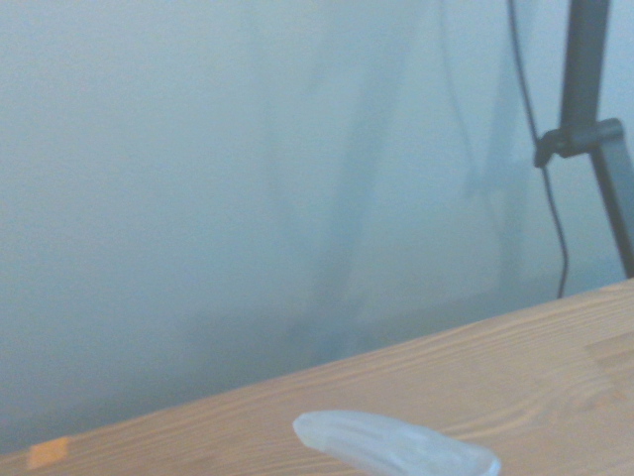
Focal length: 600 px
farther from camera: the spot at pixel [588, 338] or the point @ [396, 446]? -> spot at pixel [588, 338]
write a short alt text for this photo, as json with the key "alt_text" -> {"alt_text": "a wooden surface against a pale wall, with a whitish translucent object in front and a dark jointed arm at the right"}
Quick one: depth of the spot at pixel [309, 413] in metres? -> 0.370
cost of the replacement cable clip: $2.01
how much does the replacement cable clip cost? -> the replacement cable clip costs $2.01.
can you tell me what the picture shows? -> it shows a wooden tabletop by a plain bluish-grey wall, with a pale translucent object at the bottom, a dark jointed stand and cable on the right, and soft shadows on the wall.
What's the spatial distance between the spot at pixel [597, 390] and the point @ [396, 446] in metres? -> 0.135
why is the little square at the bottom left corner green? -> it's orange, not green.
